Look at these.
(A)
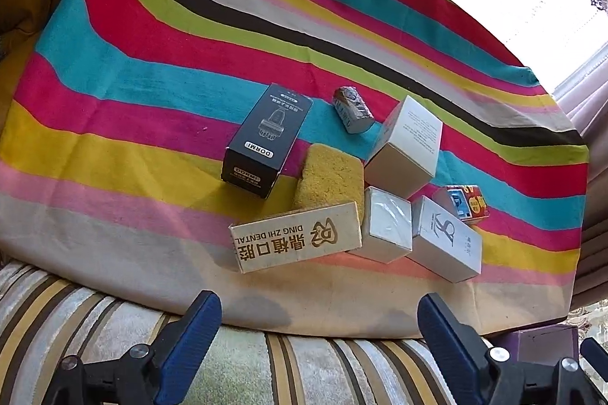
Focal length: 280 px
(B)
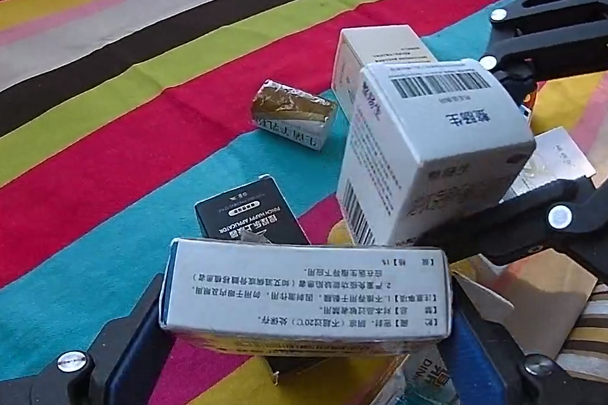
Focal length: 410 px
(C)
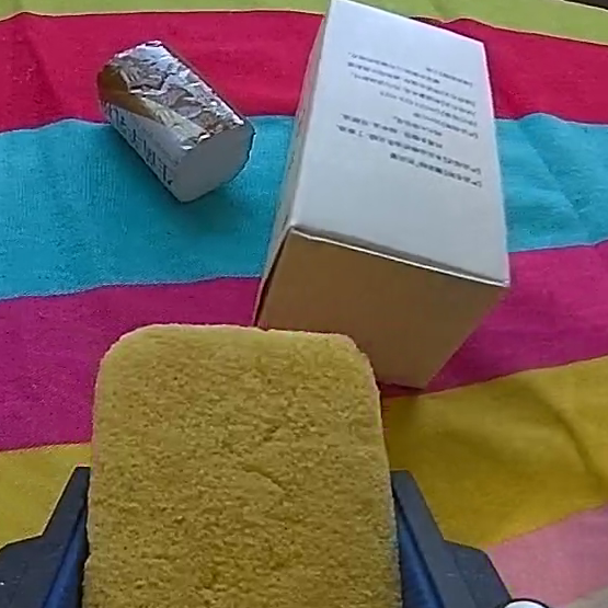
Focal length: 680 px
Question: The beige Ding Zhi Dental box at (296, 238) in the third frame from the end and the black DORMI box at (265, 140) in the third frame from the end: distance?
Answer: 6.8 centimetres

